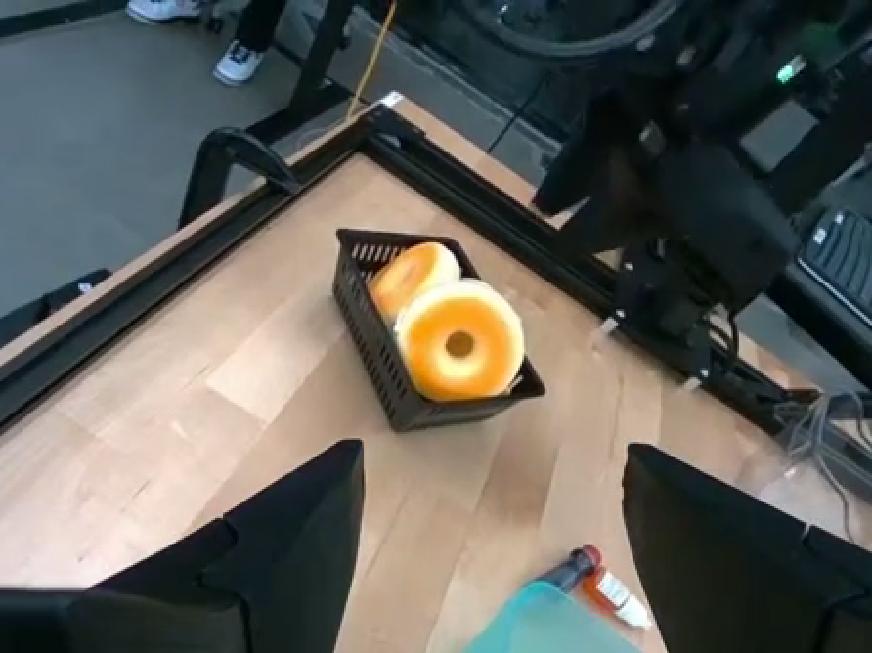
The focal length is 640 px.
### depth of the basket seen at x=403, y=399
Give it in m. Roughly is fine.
0.41 metres

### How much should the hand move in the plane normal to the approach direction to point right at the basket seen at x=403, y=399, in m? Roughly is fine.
Left by 0.03 metres, down by 0.11 metres

